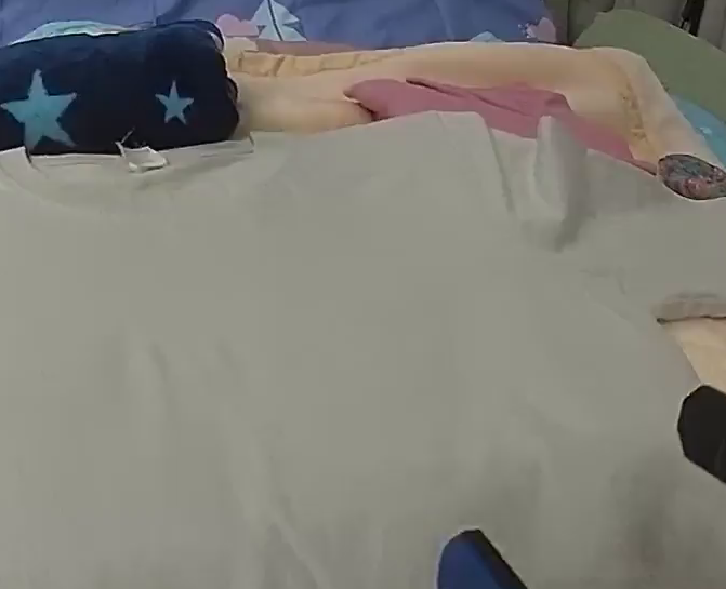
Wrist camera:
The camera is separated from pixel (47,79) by 15.9 inches.
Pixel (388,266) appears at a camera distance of 13.5 inches.
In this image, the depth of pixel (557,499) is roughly 9.3 inches.
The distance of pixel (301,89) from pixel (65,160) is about 13.1 inches.
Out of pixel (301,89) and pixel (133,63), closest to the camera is pixel (133,63).
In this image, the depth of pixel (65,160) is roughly 15.5 inches.
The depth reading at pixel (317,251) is 13.6 inches.
